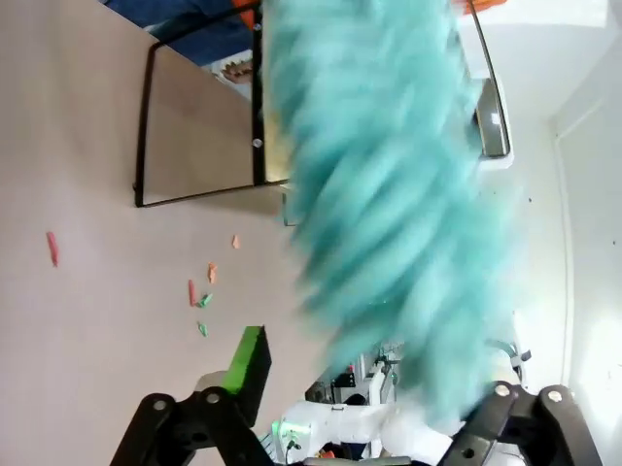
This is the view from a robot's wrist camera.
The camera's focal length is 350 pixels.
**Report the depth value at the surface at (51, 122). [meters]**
approximately 0.245 meters

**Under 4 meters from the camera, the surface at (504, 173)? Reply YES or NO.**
YES

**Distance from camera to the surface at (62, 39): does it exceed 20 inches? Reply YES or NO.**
NO

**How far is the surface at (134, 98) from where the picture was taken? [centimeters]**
approximately 34.7 centimeters

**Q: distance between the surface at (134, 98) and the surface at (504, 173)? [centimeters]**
approximately 350.4 centimeters

